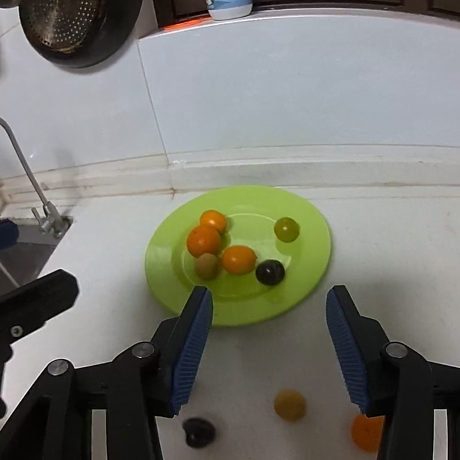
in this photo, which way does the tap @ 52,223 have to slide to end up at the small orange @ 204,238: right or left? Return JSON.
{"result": "right"}

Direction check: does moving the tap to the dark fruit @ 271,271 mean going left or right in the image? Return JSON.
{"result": "right"}

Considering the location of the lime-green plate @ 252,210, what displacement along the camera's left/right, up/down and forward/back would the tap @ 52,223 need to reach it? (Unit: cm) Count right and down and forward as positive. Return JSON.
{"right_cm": 35.9, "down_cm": -2.2, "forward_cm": -2.0}

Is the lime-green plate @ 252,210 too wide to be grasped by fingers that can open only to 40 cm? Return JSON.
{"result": false}

